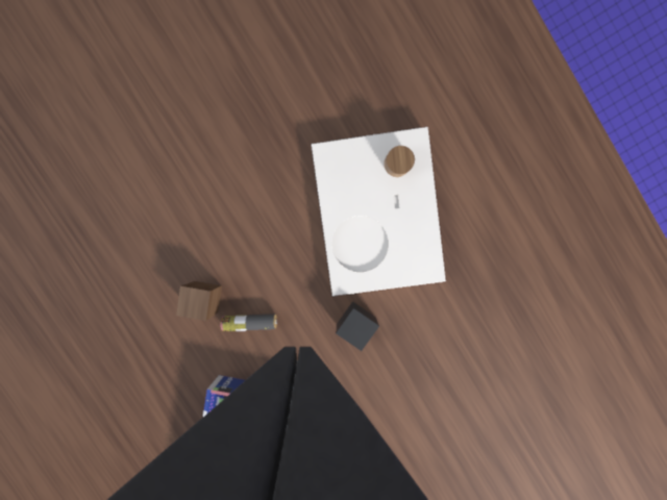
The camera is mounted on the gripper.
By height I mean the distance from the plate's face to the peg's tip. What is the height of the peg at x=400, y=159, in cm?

1.7cm

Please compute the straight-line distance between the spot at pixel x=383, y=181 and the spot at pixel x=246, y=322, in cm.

17.8cm

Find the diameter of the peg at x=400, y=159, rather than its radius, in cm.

2.3cm

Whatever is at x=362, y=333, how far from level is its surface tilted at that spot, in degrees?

0 deg

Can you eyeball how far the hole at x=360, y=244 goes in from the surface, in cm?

0.4cm

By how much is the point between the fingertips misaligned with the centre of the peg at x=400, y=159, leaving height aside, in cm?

12.4cm

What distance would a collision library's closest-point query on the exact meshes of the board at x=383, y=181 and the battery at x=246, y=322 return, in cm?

5.8cm

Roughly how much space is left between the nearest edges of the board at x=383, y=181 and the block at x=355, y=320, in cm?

1.1cm

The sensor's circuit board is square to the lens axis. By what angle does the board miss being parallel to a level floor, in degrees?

4 deg

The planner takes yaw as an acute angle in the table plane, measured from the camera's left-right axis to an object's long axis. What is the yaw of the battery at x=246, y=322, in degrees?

3 deg

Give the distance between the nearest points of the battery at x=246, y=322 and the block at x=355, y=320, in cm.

5.6cm

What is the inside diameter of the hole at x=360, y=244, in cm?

5.1cm

